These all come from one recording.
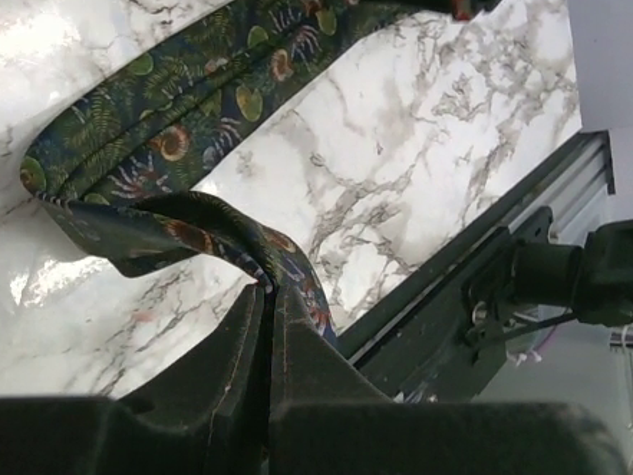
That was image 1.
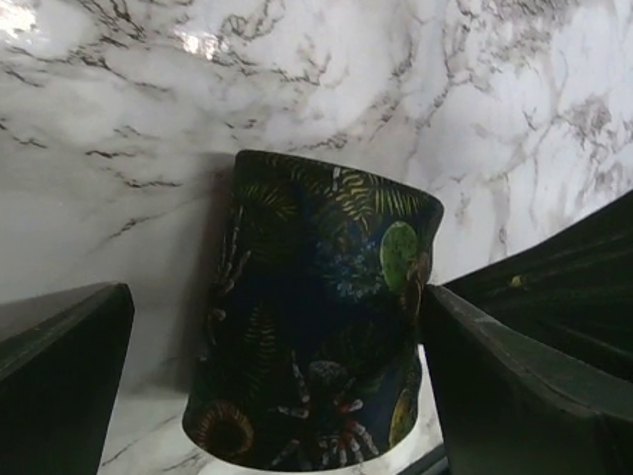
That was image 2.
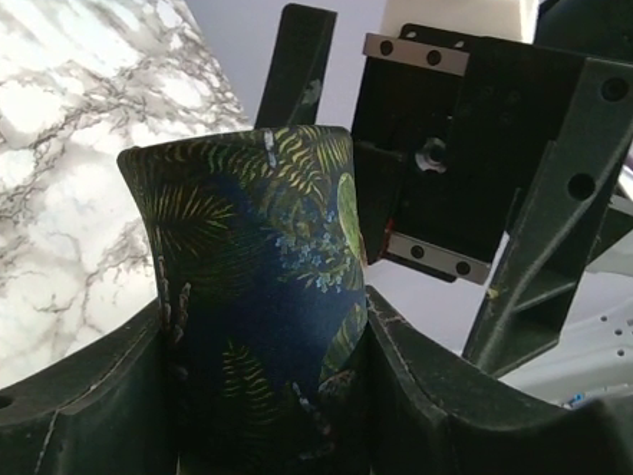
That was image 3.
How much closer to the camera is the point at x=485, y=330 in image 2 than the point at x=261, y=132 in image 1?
23 centimeters
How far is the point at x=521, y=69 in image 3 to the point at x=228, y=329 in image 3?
roughly 15 centimeters
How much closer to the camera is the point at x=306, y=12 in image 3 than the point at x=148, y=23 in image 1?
6 centimeters
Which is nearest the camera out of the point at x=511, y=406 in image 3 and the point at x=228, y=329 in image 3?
the point at x=511, y=406 in image 3
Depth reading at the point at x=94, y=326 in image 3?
roughly 39 centimeters
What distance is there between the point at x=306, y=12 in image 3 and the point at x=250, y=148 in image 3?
roughly 14 centimeters
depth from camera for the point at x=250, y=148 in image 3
roughly 9 centimeters
